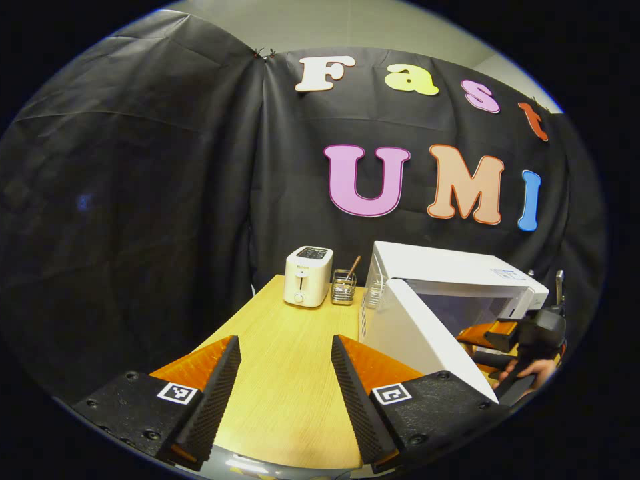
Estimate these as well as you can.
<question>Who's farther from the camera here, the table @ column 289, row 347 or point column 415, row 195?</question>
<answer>Point column 415, row 195.</answer>
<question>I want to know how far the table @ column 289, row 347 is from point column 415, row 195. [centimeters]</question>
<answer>Around 67.7 cm.</answer>
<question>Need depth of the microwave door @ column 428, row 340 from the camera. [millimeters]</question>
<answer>Around 170 mm.</answer>
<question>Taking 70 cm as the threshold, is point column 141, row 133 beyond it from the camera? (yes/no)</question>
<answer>No.</answer>
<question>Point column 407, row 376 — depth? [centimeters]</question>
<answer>Around 8.2 cm.</answer>
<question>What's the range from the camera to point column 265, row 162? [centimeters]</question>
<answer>Around 77.5 cm.</answer>
